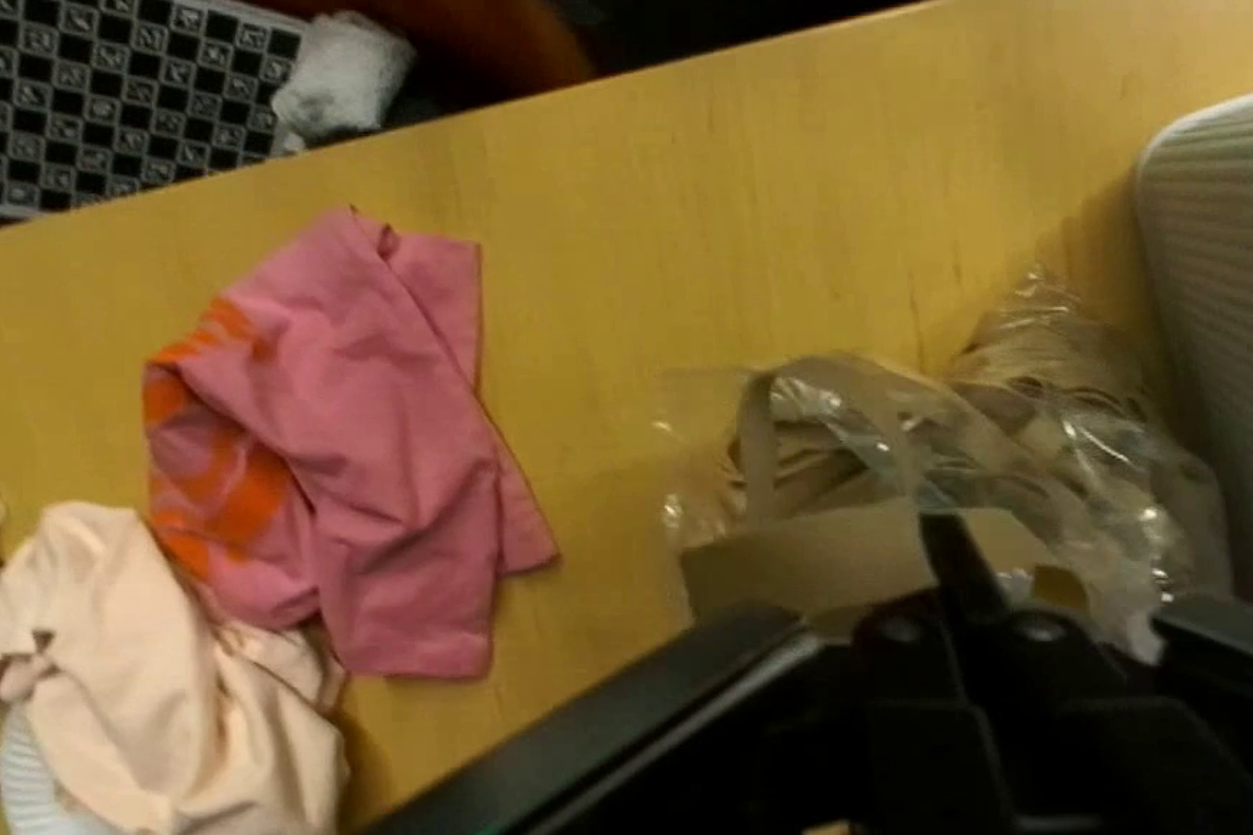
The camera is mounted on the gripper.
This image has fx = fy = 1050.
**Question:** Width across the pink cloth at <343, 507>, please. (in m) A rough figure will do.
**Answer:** The breadth of the pink cloth at <343, 507> is about 0.17 m.

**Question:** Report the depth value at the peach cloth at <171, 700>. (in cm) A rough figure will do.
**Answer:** From the viewpoint of this photo, the peach cloth at <171, 700> is 50 cm away.

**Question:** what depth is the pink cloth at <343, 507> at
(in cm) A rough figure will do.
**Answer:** The camera sees the pink cloth at <343, 507> at a depth of 48 cm.

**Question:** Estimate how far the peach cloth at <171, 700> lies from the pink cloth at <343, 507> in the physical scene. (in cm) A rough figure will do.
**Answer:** The Euclidean distance from the pink cloth at <343, 507> to the peach cloth at <171, 700> measures 13 cm.

